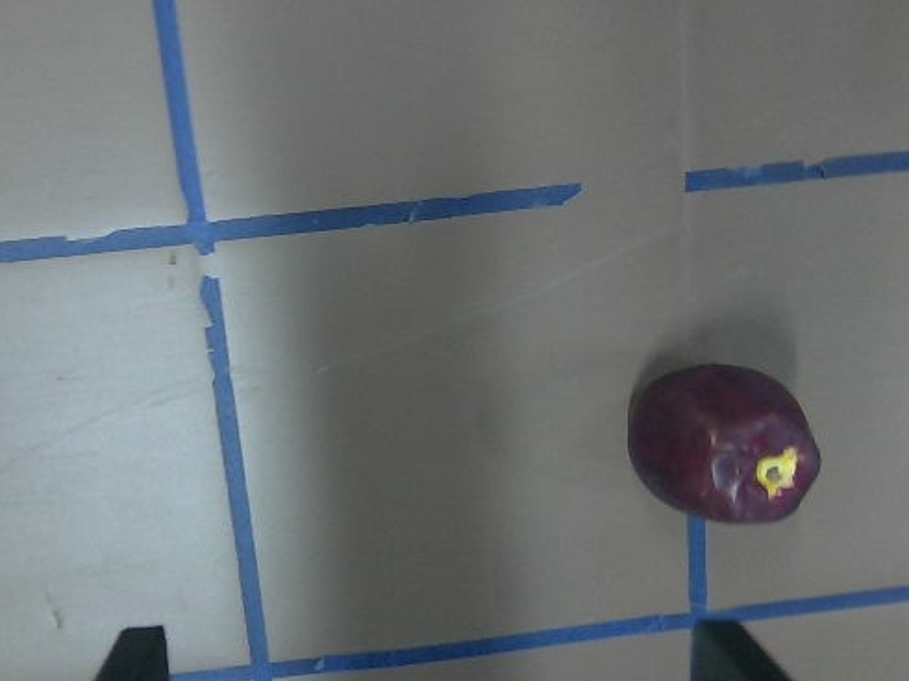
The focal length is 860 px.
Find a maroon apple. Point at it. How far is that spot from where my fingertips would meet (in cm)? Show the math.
Where the fingertips would meet: at (424, 639), depth ~ 16.0 cm
Maroon apple: at (721, 445), depth ~ 38.0 cm
Forward = object depth - fingertip depth = 38.0 - 16.0 = 22.0 cm
Right of the fingertips ~ 14.8 cm
Down from the fingertips ~ -0.6 cm
Total distance = sqrt(forward**2 + right**2 + down**2) = sqrt(22.0**2 + 14.8**2 + (-0.6)**2) = 26.5 cm
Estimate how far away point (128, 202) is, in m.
0.408
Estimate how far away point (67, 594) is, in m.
0.450
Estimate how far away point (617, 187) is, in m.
0.419
